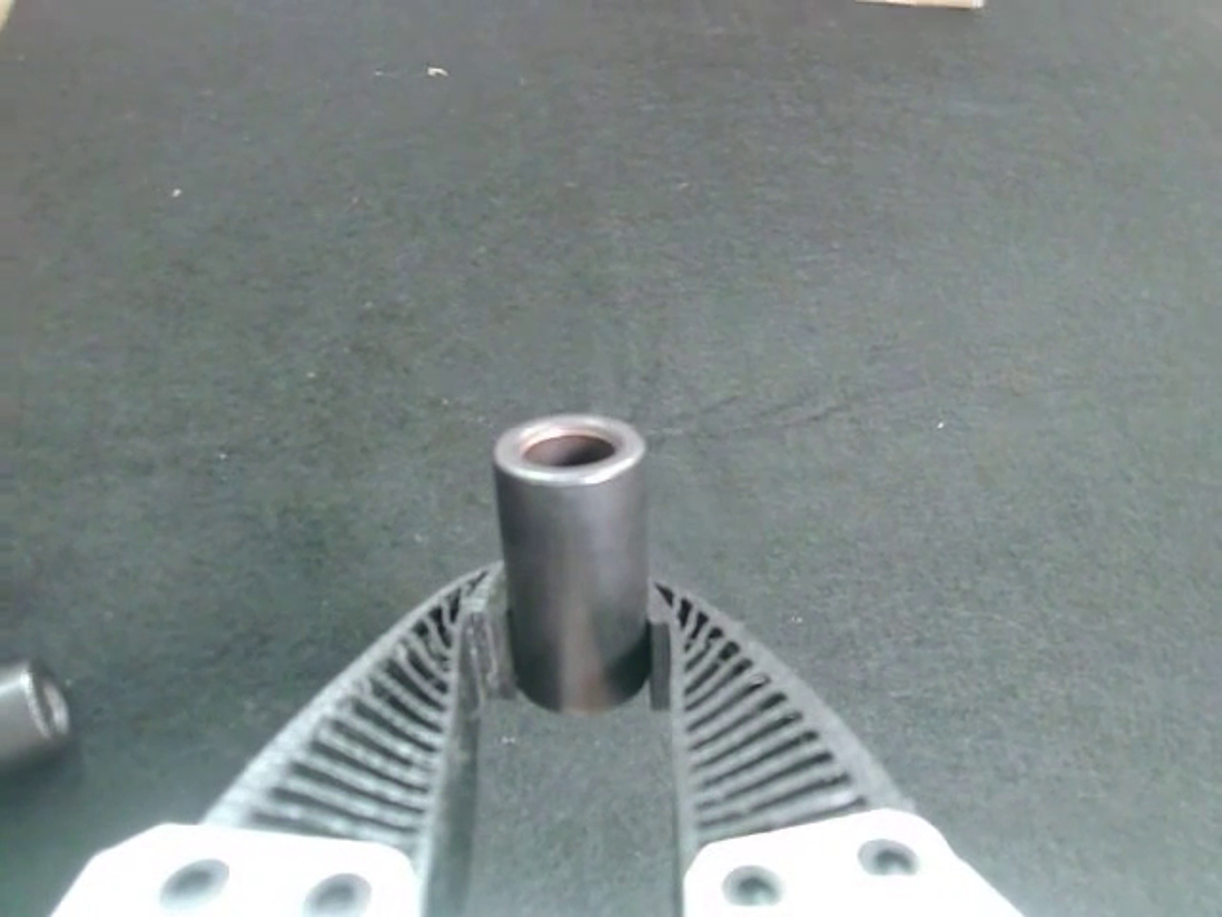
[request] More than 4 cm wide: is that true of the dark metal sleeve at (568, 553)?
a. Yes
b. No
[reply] b
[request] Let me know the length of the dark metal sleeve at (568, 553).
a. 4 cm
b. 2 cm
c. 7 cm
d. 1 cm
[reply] a
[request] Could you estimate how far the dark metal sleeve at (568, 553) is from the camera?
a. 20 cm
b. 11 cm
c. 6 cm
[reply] b
